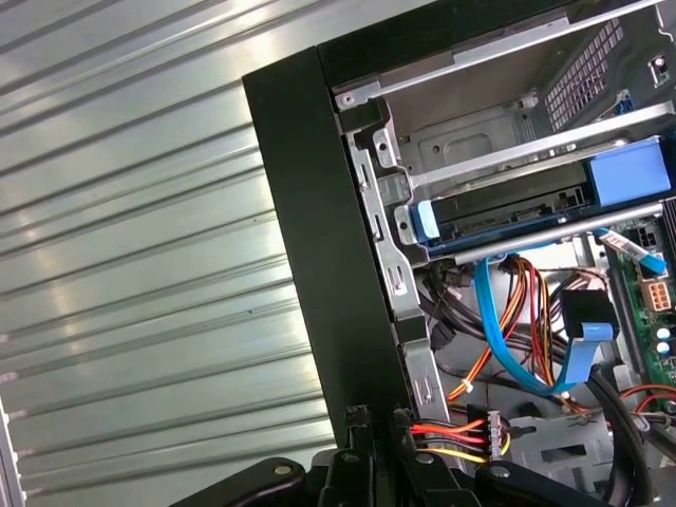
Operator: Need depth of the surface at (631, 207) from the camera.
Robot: 17.7 cm
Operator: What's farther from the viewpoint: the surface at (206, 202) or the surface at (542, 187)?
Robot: the surface at (206, 202)
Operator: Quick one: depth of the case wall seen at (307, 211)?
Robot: 17.7 cm
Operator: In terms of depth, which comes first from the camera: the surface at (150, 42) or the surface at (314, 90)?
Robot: the surface at (314, 90)
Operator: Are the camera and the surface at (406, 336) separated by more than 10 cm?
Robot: yes
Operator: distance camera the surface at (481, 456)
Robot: 17.1 cm
